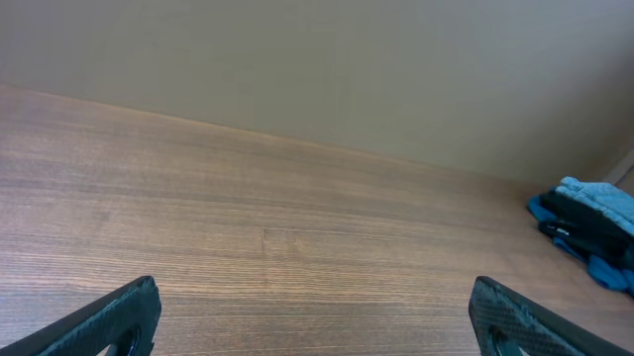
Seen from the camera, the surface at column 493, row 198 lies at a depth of 68.4 cm.
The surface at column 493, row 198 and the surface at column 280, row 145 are 46.5 cm apart.
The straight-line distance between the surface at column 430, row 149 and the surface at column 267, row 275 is 52.5 cm.
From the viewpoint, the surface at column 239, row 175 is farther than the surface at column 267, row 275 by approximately 14.3 cm.
